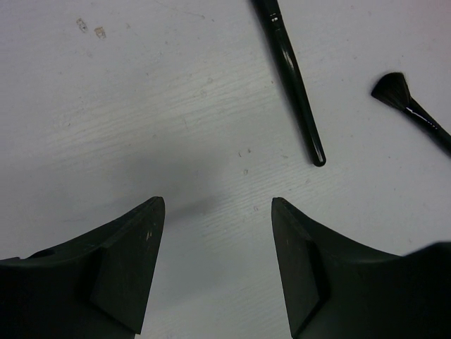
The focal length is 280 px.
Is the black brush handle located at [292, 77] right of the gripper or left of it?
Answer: right
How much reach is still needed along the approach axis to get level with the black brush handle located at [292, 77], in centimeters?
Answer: 9.9 cm
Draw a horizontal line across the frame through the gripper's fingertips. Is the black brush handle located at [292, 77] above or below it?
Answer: above
